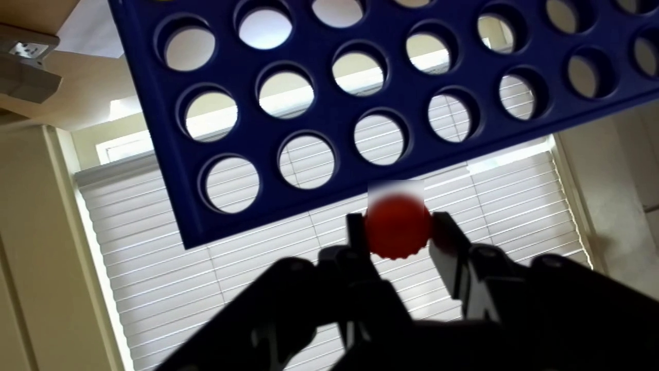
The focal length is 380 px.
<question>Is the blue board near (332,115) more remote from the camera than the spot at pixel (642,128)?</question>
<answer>no</answer>
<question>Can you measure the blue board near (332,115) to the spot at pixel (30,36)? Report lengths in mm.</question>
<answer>369 mm</answer>
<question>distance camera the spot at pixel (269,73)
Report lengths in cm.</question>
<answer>17.0 cm</answer>
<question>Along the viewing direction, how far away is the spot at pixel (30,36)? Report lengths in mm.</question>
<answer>363 mm</answer>
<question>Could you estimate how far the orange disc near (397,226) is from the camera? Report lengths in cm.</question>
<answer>15.4 cm</answer>
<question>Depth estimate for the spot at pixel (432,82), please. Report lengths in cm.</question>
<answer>16.9 cm</answer>
